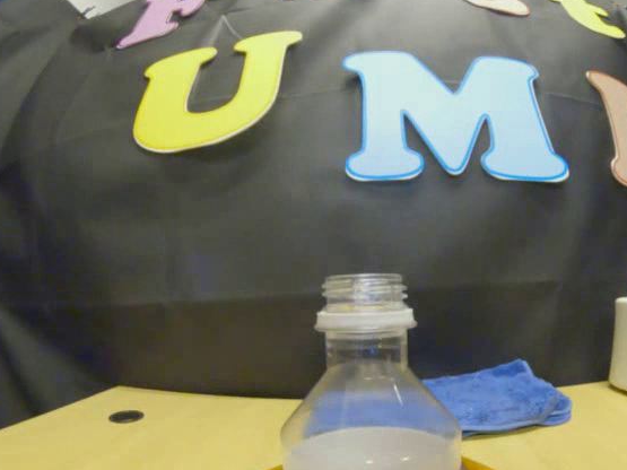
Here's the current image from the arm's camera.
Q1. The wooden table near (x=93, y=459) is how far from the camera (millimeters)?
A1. 302 mm

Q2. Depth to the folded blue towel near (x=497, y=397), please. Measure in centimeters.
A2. 38.7 cm

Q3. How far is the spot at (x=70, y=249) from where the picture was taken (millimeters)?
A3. 667 mm

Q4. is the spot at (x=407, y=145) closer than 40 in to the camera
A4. yes

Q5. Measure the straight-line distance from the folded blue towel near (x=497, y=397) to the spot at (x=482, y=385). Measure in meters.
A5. 0.045 m

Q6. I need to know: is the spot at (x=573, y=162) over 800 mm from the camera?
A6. no

